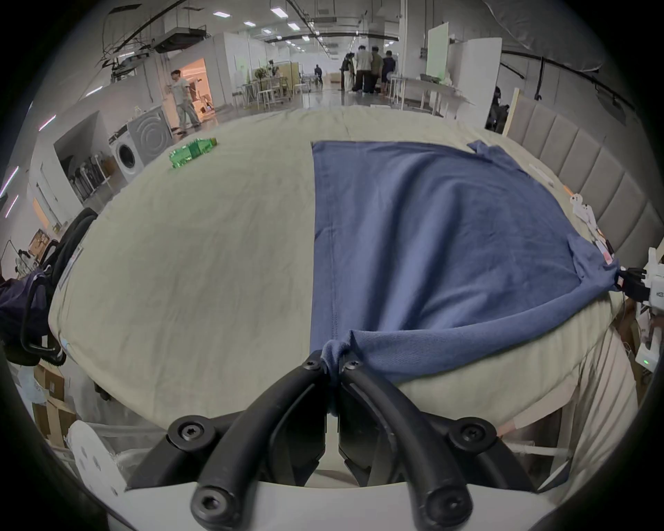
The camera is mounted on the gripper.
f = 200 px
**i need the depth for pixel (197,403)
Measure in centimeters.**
10.9

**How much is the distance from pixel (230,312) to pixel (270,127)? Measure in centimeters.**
64.9

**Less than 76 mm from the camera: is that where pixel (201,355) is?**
No.

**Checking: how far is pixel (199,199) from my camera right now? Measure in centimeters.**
27.8

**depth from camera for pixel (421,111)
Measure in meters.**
3.088

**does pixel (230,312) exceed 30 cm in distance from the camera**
No.

